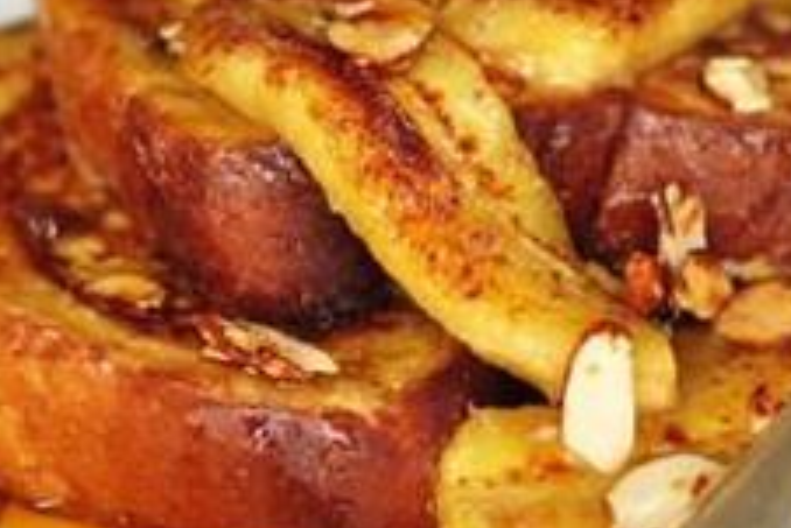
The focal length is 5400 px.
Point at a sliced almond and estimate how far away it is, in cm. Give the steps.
Location: (600, 400)
Edge pixels: (596, 466), (603, 326)
Span in pixels = √((603 - 596)² + (466 - 326)²) = 140 px
Actual span ≈ 1.6 cm
Distance from the camera = focal length · actual span / span in pixels = 5400 · 1.6 / 140 = 61.7 cm
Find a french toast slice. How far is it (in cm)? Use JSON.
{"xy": [537, 40], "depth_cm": 63.5}
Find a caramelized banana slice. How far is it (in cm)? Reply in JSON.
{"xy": [715, 417], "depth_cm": 61.6}
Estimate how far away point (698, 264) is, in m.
0.64
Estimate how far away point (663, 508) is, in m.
0.60
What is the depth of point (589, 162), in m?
0.64
